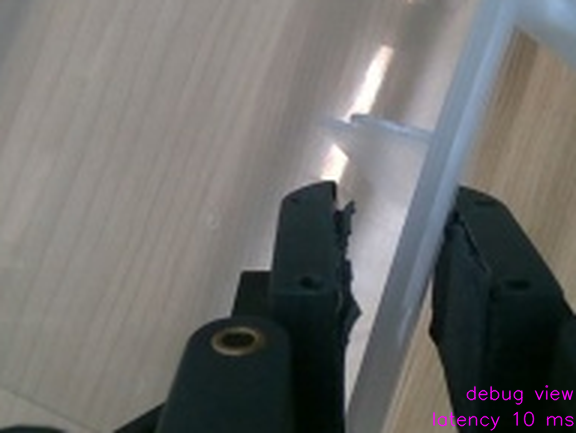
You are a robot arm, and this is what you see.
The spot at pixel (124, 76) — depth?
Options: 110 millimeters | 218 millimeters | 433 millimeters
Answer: 218 millimeters
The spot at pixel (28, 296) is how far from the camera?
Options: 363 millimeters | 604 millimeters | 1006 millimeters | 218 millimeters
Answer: 218 millimeters
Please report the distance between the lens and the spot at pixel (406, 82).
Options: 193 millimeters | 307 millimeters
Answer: 193 millimeters
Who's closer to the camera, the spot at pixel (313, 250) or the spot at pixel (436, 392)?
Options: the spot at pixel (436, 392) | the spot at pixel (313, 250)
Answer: the spot at pixel (313, 250)
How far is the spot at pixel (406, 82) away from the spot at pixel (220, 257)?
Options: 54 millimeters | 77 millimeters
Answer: 77 millimeters
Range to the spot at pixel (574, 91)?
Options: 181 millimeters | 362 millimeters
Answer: 181 millimeters
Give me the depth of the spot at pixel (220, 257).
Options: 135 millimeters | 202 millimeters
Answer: 202 millimeters
